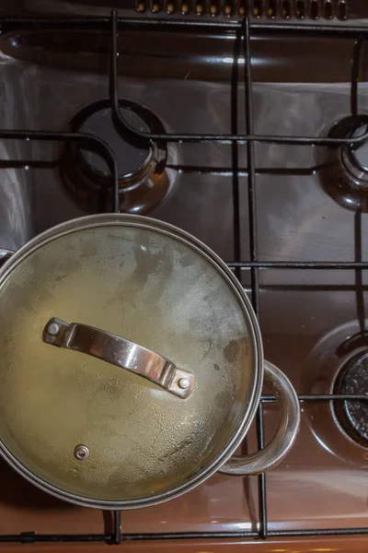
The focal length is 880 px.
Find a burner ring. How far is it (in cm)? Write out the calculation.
Location: (128, 156)
Endpoints: (89, 104), (142, 212)
Size in pixels = sqrt((142 - 89)^2 + (212 - 104)^2) = 120 px
Actual size ≈ 10.5 cm
Depth = focal length * actual size / size in pixels = 880 * 10.5 / 120 = 77.0 cm
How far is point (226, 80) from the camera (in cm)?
80.5
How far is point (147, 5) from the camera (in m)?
0.778
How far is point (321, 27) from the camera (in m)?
0.768
